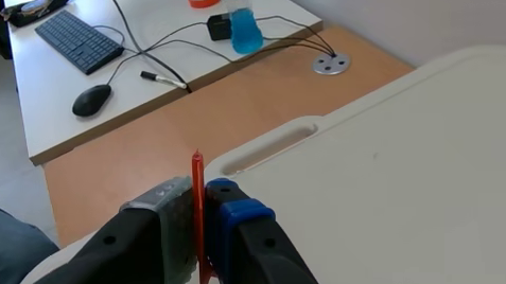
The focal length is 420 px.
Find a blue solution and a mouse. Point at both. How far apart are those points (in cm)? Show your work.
Blue solution: at (247, 36), depth: about 89.4 cm
Mouse: at (89, 103), depth: about 87.6 cm
Gap in the image plane: about 36.6 cm
Depth gap = 89.4 - 87.6 = 1.8 cm
Distance = sqrt(gap in the image plane^2 + depth gap^2) = sqrt(36.6^2 + 1.8^2) = 36.6 cm
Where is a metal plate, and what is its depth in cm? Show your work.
Pixel: (327, 65)
Edge pixels: (313, 64), (350, 64)
Size in pixels = 350 - 313 = 37 px
True size: about 7.3 cm
Distance = focal length * true size / size in pixels = 420 * 7.3 / 37 = 82.9 cm
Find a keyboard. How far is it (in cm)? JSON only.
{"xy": [82, 45], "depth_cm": 107.3}
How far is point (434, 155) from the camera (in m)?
0.348
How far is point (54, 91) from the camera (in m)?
0.983
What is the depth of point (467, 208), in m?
0.310
